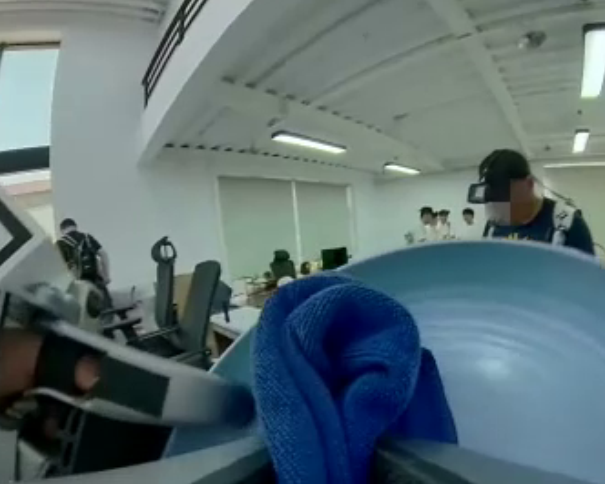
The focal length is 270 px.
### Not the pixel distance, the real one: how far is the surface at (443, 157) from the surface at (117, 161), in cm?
544.1 centimetres

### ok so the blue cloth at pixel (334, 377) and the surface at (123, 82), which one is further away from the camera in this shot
the surface at (123, 82)

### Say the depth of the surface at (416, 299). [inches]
5.4 inches

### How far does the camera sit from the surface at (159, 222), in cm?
389.2 centimetres

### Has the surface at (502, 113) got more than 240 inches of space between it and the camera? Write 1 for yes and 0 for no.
0

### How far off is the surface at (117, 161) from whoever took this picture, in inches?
138.2 inches

